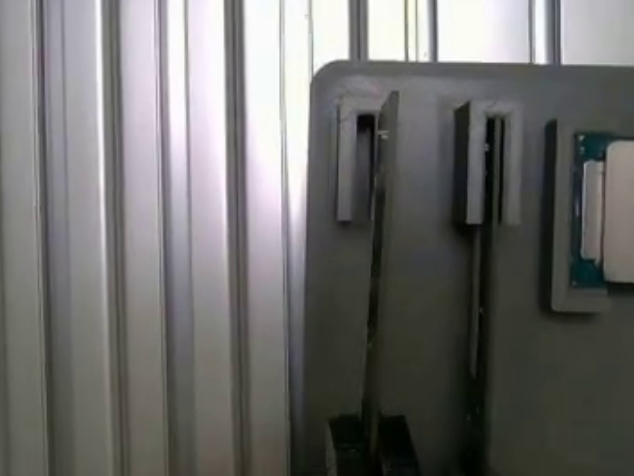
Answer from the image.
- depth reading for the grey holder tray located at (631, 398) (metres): 0.222
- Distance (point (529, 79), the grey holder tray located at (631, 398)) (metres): 0.105
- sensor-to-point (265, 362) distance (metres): 0.228
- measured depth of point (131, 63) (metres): 0.226
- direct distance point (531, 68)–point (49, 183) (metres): 0.158
